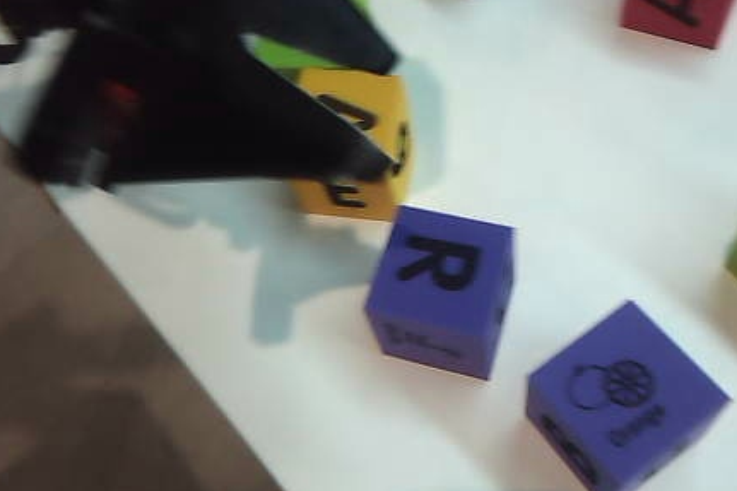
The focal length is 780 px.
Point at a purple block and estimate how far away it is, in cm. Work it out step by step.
Position in the image: (621, 399)
Edge pixels: (575, 342), (670, 457)
Apparent size = √((670 − 575)² + (457 − 342)²) = 149 px
Actual size ≈ 5.2 cm
Depth = focal length × actual size ÷ apparent size = 780 × 5.2 ÷ 149 = 27.2 cm
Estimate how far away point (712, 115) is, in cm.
38.6
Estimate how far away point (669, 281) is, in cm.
35.2
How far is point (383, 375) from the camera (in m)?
0.352
